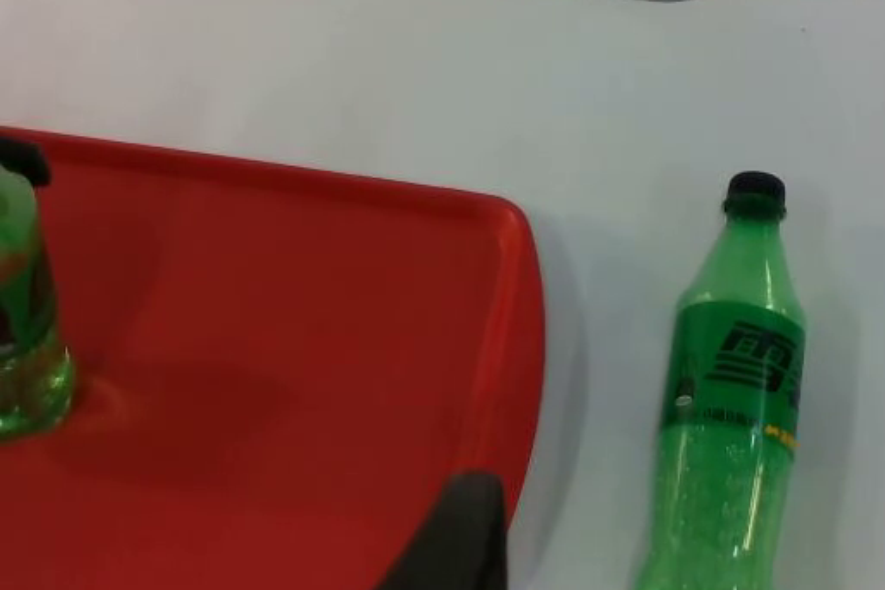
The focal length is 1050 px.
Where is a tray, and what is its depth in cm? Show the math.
Pixel: (311, 332)
Opposite edges: (78, 383), (542, 383)
Size in pixels = 542 - 78 = 464 px
Real size ≈ 23.0 cm
Depth = focal length × real size / size in pixels = 1050 × 23.0 / 464 = 52.0 cm
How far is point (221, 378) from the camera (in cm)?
52.5
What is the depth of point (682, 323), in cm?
49.2
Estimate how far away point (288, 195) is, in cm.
57.5
